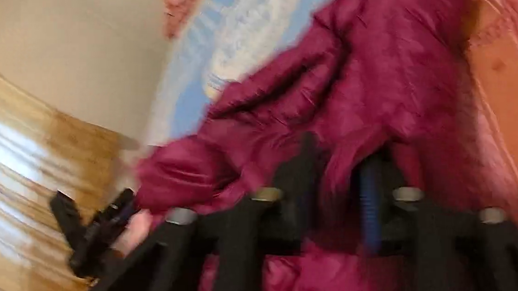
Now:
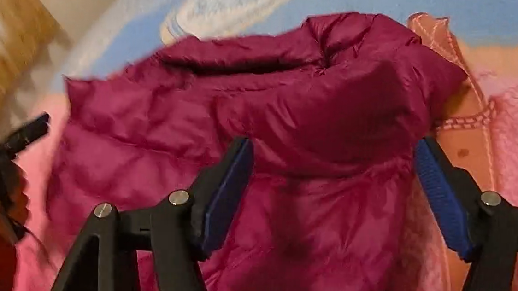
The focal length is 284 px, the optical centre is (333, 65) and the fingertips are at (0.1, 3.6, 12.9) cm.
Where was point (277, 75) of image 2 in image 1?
[307, 77]
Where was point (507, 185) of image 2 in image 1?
out of view
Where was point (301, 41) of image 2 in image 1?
[312, 36]
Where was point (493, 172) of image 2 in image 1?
out of view
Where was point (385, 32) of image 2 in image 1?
out of view
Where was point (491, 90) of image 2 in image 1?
out of view
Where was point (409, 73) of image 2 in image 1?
[410, 18]
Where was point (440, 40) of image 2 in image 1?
out of view
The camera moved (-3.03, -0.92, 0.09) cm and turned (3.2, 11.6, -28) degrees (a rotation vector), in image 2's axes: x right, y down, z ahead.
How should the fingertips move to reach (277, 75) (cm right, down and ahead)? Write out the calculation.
Match in image 1: (307, 77)
Lens distortion: small
With the camera's turn undone = (307, 77) rotated by (-3.2, -11.6, 28) degrees = (243, 65)
Shift in x = 243 - 277 = -34 px
Pixels from centre = 243 - 333 = -90 px
Depth = (focal length * move right - pixels from centre * move ahead) / shift = (284 * (-3.03) - (-90) * 0.09) / (-34) = (-860.52 - (-8.1)) / (-34) = -852.42 / (-34) = 25.1 cm
Right of the camera = (x - centre x) * depth / focal length = (277 - 333) * 25.1 / 284 = -4.9 cm
Down from the camera = (y - centre y) * depth / focal length = (75 - 65) * 25.1 / 284 = 0.9 cm
From the fingertips = (right, down, depth) - fingertips = (-4.9, 0.9, 25.1) - (0.1, 3.6, 12.9) = (-5.0, -2.7, 12.2) cm
Is that point where the fingertips would close? no
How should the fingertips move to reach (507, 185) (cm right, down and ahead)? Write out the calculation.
Match in image 1: out of view, so can't triangulate
Estimated depth ~ 14.0 cm
Right of the camera ~ 10.8 cm
Down from the camera ~ 7.5 cm
From the fingertips = (right, down, depth) - fingertips = (10.8, 7.5, 14.0) - (0.1, 3.6, 12.9) = (10.7, 3.9, 1.1) cm
Is that point where the fingertips would close? no
